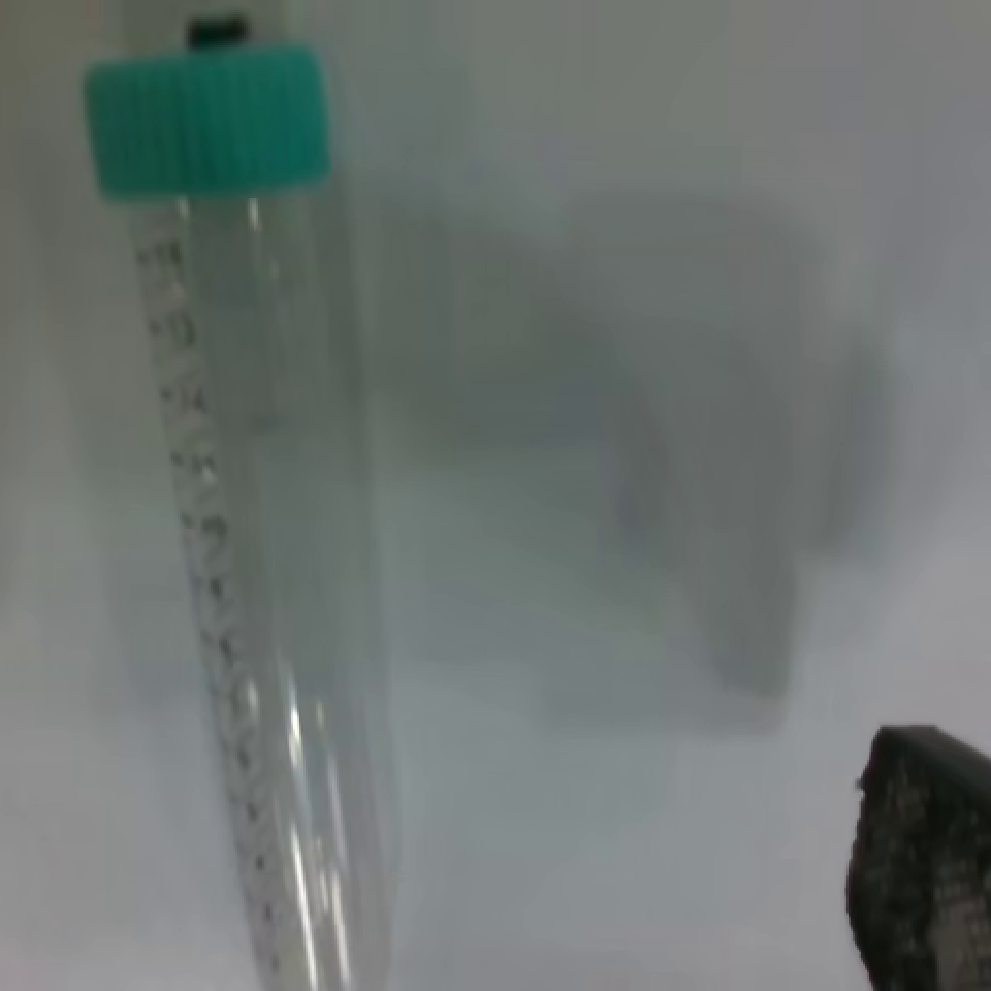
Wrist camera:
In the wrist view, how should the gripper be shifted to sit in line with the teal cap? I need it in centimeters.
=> left 1.3; up 6.1
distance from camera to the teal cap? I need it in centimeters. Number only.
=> 11.6
